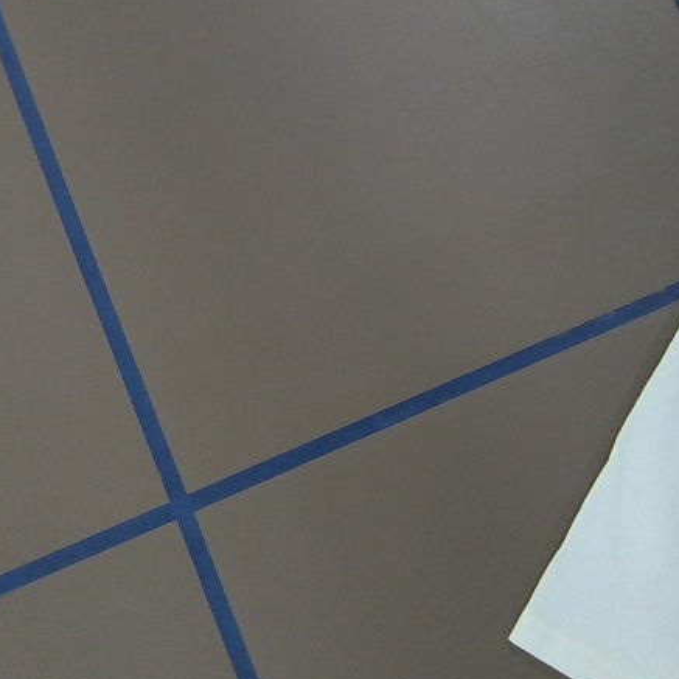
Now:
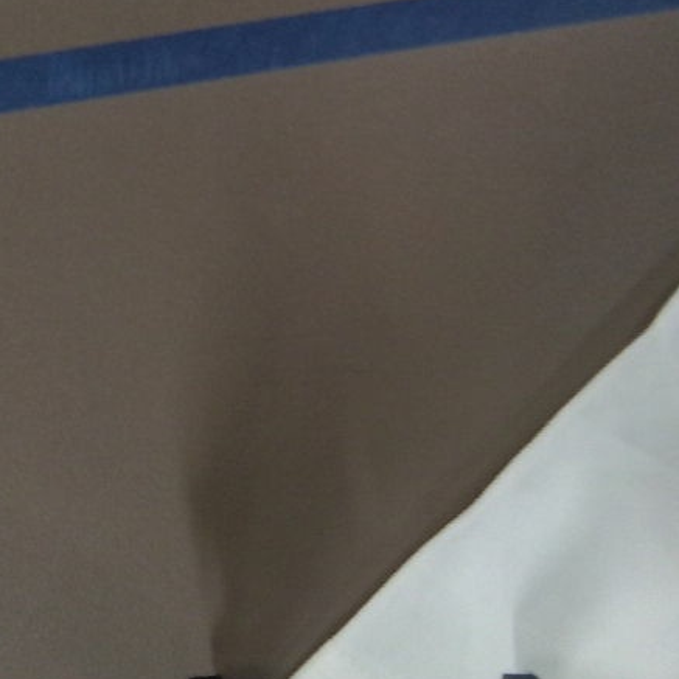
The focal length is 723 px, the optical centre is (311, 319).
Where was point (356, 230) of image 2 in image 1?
[490, 448]
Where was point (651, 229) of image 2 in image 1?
[599, 421]
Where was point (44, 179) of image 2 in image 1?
[379, 456]
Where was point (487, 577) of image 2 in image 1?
[578, 572]
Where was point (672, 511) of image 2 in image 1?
[644, 530]
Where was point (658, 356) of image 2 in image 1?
[617, 469]
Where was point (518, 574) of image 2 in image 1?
[590, 569]
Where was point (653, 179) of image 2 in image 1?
[593, 403]
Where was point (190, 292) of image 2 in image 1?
[438, 485]
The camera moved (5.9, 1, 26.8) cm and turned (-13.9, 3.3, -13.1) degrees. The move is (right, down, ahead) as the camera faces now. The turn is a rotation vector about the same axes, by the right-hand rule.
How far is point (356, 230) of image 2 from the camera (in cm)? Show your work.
Same point in image 1: (490, 448)
Lens distortion: small
Without the rotation = (490, 448) rotated by (13.9, -3.3, 13.1) degrees = (431, 304)
Parallax in x = 431 - 356 = 75 px
Pixels from centre = 431 - 311 = 120 px
Depth = (focal length × move right - pixels from centre × move ahead) / parallax = (723 × 5.9 - 120 × 26.8) / 75 = (4265.7 - 3216) / 75 = 1049.7 / 75 = 14.0 cm
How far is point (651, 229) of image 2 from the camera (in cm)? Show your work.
Same point in image 1: (599, 421)
Lens distortion: small
Without the rotation = (599, 421) rotated by (13.9, -3.3, 13.1) degrees = (538, 302)
Parallax in x = 538 - 651 = -113 px
Pixels from centre = 538 - 311 = 227 px
Depth = (focal length × move right - pixels from centre × move ahead) / parallax = (723 × 5.9 - 227 × 26.8) / (-113) = (4265.7 - 6083.6) / (-113) = -1817.9 / (-113) = 16.1 cm
